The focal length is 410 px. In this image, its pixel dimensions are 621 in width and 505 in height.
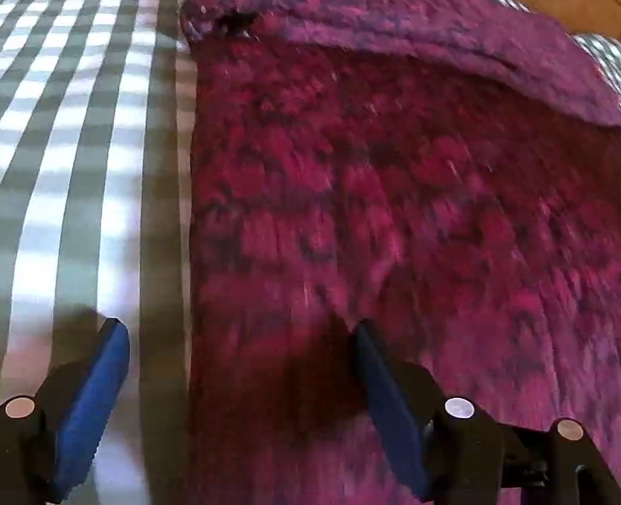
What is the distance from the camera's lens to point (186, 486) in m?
0.09

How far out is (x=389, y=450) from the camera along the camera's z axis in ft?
0.29

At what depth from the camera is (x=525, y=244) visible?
0.525 feet

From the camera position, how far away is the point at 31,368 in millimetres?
91

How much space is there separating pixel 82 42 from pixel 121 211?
0.13 m

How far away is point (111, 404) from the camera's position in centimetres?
8.8

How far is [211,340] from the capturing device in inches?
4.25

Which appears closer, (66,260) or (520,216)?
(66,260)

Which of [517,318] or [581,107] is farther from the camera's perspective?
[581,107]

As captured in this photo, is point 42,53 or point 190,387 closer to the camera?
point 190,387

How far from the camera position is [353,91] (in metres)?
0.19

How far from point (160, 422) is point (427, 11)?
26.1cm

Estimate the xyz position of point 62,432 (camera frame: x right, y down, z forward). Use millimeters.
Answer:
(-46, 36, 63)

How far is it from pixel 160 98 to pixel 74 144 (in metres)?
0.05

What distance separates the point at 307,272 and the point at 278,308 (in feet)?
0.05

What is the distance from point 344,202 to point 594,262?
13.2cm

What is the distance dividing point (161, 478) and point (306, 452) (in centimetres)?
3.9

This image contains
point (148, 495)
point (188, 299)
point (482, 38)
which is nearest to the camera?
point (148, 495)

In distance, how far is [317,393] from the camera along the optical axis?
108mm

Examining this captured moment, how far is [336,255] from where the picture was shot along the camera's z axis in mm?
133

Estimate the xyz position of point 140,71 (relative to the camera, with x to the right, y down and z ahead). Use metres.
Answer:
(-0.082, -0.089, 0.176)

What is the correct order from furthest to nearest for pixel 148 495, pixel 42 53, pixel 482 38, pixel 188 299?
pixel 482 38 > pixel 42 53 > pixel 188 299 > pixel 148 495

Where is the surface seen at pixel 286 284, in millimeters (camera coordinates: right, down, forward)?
(-7, 10, 122)
